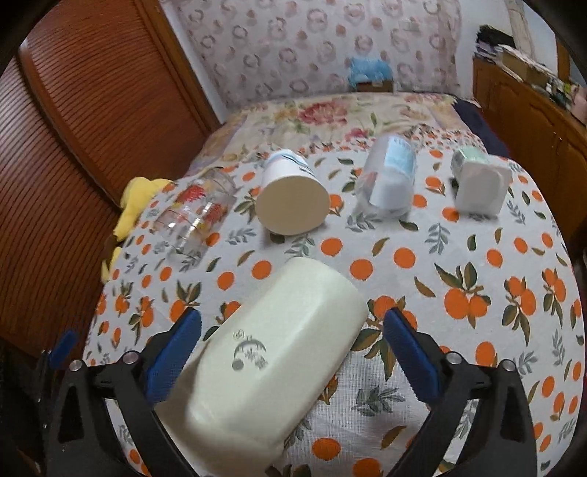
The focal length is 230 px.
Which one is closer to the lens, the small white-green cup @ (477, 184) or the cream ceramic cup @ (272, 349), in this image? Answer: cream ceramic cup
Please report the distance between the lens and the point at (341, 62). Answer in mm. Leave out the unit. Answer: 1367
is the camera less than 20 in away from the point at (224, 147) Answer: No.
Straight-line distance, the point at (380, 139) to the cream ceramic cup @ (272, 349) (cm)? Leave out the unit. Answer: 22.8
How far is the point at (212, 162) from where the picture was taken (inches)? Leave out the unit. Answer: 33.7
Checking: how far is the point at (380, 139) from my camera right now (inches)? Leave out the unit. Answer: 8.4
